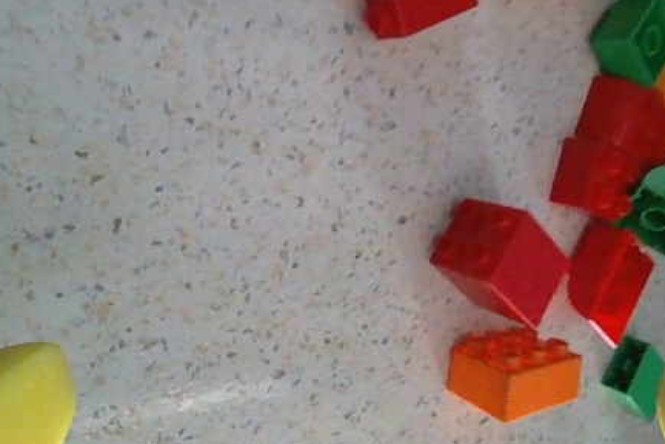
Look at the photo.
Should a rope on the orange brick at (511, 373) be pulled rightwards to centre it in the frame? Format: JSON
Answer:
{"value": "no"}
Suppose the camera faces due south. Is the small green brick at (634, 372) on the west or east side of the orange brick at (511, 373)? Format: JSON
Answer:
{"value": "west"}
